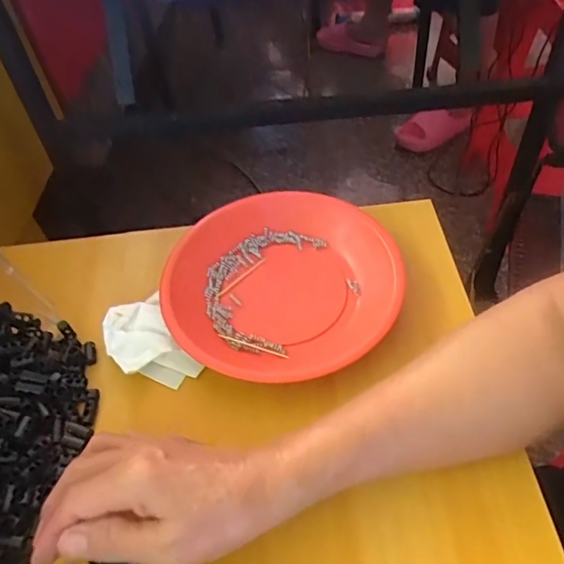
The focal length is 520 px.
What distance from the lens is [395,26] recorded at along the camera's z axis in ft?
6.393

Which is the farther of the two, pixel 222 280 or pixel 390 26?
pixel 390 26

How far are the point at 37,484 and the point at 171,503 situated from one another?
123 millimetres

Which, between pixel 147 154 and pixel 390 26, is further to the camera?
pixel 390 26

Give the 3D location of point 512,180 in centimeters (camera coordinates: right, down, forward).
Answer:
(34.0, -15.0, 76.3)

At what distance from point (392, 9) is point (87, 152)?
4.175 feet

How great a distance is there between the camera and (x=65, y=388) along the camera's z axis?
0.392 meters

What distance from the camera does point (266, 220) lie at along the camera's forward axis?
1.596 ft

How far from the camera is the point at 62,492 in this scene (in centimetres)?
30.8

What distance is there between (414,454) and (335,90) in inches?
67.48

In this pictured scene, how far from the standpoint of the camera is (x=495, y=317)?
1.090 feet

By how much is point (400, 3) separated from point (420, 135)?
77.1 centimetres

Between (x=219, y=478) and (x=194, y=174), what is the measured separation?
3.400 ft

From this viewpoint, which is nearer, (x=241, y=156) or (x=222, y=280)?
(x=222, y=280)

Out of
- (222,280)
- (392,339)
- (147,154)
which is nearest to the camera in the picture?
(392,339)

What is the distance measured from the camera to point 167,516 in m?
0.281

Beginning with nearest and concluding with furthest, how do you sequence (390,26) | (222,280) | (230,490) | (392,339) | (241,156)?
(230,490)
(392,339)
(222,280)
(241,156)
(390,26)

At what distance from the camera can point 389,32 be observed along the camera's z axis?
77.76 inches

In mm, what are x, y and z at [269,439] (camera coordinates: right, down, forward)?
(-9, 117, 386)

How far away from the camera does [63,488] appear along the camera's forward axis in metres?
0.309

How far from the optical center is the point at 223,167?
1263 mm

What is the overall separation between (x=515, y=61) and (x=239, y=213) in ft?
2.987

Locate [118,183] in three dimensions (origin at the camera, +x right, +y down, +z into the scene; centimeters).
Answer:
(-39.1, -23.5, 123.7)
